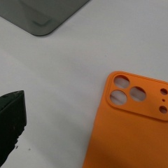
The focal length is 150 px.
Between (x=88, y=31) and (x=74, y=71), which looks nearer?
(x=74, y=71)

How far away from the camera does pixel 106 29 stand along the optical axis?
0.215 meters

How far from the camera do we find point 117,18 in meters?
0.226

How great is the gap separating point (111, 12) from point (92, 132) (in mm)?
183

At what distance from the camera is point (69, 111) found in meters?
0.157

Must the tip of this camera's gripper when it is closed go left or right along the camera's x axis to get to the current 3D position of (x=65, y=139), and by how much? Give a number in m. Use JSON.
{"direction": "left", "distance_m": 0.027}

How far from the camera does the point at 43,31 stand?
0.213 m

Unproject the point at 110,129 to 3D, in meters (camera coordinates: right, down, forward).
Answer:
(0.024, 0.041, 0.138)

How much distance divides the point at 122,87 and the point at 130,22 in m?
0.113

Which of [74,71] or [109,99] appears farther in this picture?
[74,71]

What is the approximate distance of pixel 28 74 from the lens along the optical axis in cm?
18.1

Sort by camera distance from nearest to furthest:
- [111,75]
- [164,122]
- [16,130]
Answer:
[16,130], [164,122], [111,75]

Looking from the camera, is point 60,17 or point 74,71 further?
point 60,17

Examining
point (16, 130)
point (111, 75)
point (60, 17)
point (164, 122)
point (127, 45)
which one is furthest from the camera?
point (60, 17)

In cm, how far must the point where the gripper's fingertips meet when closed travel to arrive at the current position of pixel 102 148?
5.3

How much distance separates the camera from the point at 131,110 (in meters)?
0.144

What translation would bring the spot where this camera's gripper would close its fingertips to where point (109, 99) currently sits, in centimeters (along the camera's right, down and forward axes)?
(1.6, 0.9, 3.7)

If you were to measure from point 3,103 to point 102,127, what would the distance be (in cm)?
9.3

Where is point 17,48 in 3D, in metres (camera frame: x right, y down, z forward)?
(-0.089, -0.048, 0.201)

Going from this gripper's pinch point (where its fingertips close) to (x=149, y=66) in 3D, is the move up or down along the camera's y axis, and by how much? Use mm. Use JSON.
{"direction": "up", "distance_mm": 28}

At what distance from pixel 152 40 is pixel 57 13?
5.69 inches

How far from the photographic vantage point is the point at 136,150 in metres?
0.129

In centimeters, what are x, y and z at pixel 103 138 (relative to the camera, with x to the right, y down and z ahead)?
(1.7, 4.8, 13.5)

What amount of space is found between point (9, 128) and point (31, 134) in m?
0.084

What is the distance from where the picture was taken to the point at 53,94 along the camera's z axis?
6.60 inches

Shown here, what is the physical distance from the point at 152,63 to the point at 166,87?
41mm

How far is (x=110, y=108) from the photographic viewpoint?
147 mm
